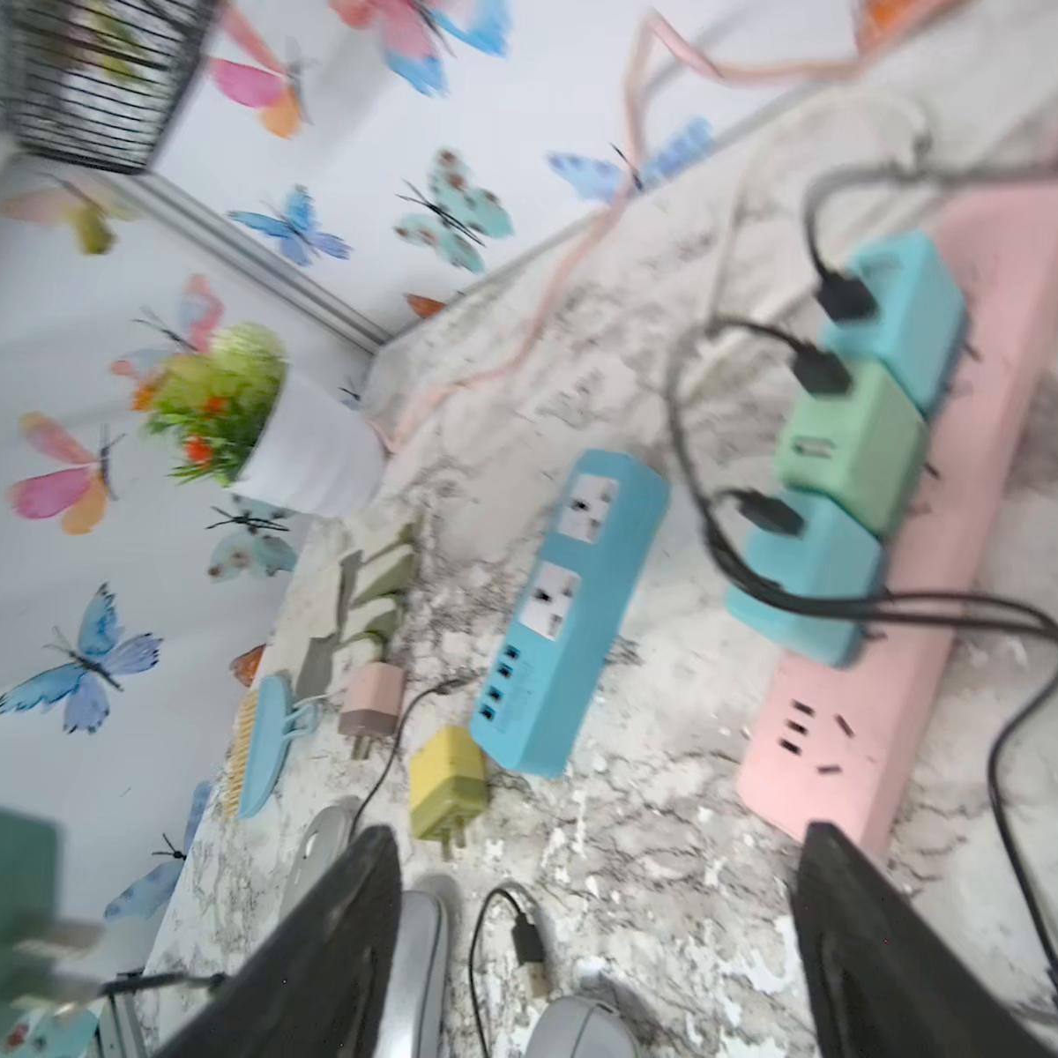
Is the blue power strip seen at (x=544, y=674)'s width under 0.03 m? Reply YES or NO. NO
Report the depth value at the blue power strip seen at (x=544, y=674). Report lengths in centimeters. Approximately 28.8 cm.
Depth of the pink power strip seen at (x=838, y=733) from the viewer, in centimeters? Looks like 18.6 cm.
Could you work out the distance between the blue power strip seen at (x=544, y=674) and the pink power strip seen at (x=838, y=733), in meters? 0.141 m
